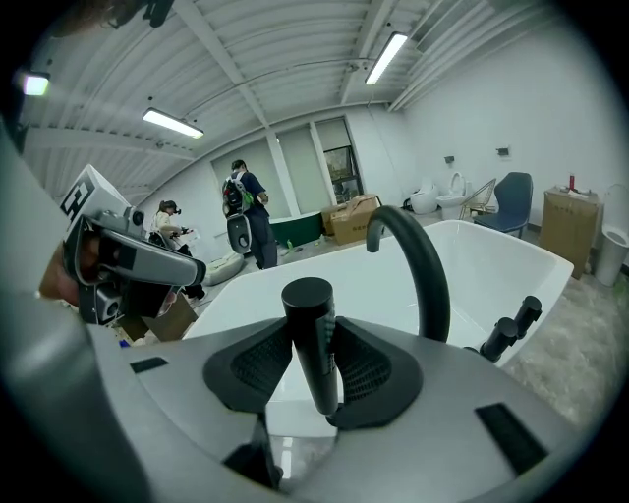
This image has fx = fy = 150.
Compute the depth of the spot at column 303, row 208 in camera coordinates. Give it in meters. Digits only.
3.614

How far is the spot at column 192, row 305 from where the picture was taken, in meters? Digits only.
1.802

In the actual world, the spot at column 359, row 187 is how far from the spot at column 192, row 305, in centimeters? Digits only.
416.0

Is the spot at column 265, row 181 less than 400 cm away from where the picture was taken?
Yes.

